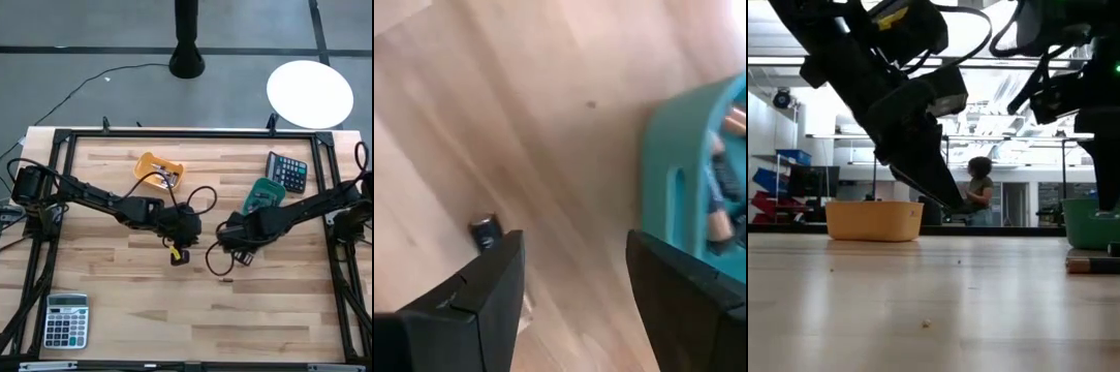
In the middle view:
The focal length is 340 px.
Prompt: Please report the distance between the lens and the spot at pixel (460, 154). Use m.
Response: Looks like 0.145 metres.

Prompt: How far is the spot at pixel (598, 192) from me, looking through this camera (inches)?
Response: Around 6.6 inches.

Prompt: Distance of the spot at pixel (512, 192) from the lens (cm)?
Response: About 15.4 centimetres from the camera.

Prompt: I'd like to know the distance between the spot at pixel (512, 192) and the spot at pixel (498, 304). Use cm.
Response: Roughly 9.0 centimetres.

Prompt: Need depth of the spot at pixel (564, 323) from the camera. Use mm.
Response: Maybe 175 millimetres.

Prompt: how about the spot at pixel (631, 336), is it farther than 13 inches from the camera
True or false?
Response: false

